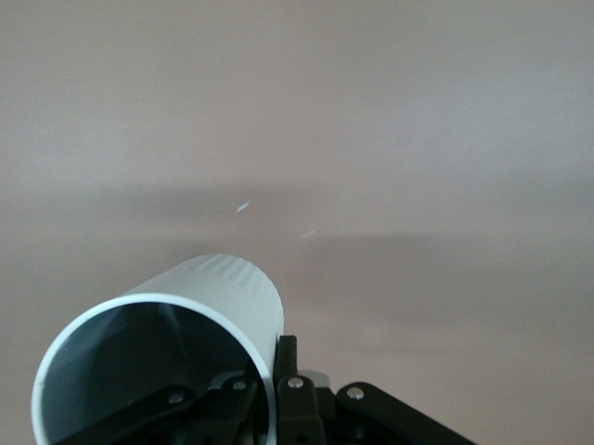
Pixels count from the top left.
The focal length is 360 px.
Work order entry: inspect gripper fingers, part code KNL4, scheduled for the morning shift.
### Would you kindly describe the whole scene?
A black gripper with visible screws holds a hollow white cylinder by its wall, with one finger inside the open end. Behind it is a plain, pale beige or pinkish surface with soft shadows and a couple of small bright marks.

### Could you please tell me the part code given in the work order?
KNL4

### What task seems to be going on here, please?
Gripping a white cylindrical object

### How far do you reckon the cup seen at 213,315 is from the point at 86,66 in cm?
roughly 29 centimeters

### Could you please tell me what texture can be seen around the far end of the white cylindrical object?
It has a band of raised ridges running around it.

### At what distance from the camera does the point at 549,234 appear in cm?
About 30 centimeters.

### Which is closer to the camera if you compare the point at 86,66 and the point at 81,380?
That would be the point at 81,380.

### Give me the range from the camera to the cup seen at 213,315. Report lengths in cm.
Around 13 centimeters.

